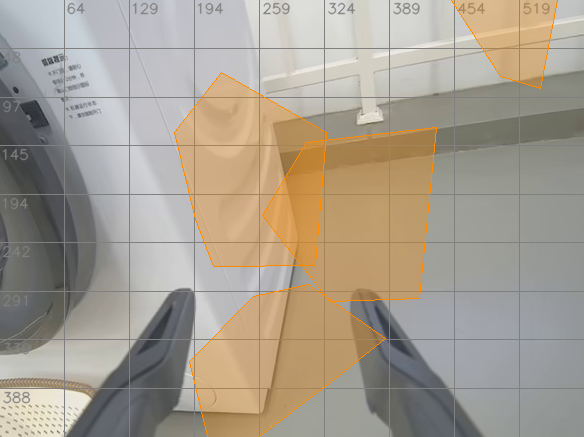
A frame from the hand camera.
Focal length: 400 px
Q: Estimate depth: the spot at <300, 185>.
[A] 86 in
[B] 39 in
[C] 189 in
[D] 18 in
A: B
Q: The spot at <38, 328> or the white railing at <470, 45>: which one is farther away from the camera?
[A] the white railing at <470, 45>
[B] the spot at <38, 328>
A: A
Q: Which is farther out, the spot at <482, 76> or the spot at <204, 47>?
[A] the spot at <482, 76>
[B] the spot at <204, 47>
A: A
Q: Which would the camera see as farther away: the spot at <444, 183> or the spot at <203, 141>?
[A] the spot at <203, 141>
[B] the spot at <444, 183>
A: B
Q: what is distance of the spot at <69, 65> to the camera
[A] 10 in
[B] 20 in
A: A
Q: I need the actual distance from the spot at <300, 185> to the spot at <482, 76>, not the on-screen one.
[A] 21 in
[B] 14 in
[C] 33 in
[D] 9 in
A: A
